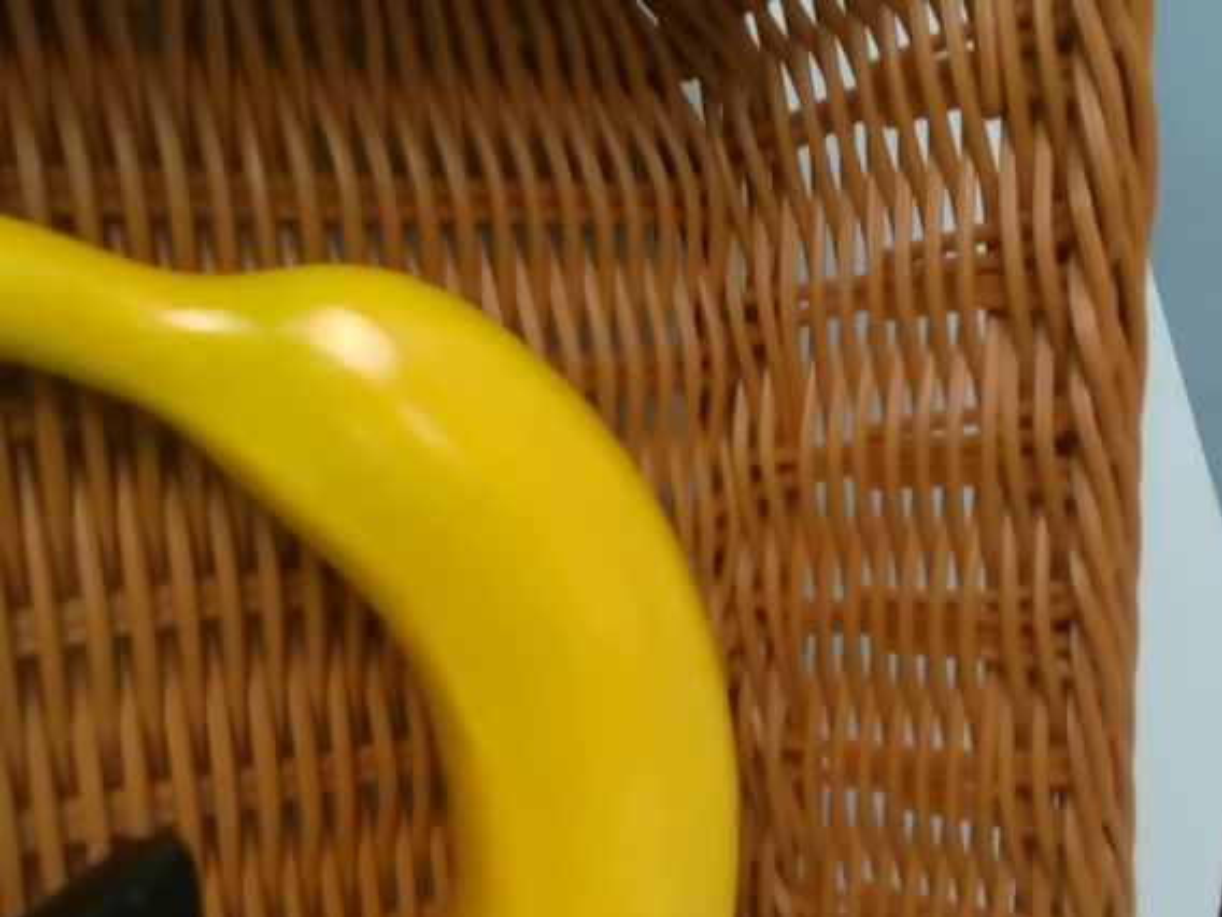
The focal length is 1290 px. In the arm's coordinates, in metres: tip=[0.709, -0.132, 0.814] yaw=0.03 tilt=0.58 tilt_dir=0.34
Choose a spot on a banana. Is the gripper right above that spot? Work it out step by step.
Banana: pixel (538, 649)
Going straight down, the gripper lands at: (568, 740)
Offset right in the image ~ -0.003 m
Offset up in the image ~ 0.010 m
Image right, in the arm's axes = (cos(yaw), sin(yaw)) = (cos(0.03), sin(0.03)) = (1.000, 0.030)
Image up, in the arm's axes = (-sin(yaw), cos(yaw)) = (-0.030, 1.000)
Move = offset right * image right + offset up * image up = -0.003 * (1.000, 0.030) + 0.010 * (-0.030, 1.000) = (-0.003, 0.010) m
Target = tip + move = (0.709, -0.132) + (-0.003, 0.010) = (0.706, -0.122) m
Length of the move = sqrt((-0.003)**2 + 0.010**2) = 0.010 m
Lined up (within 0.02 m)? 0.010 < 0.02, so yes
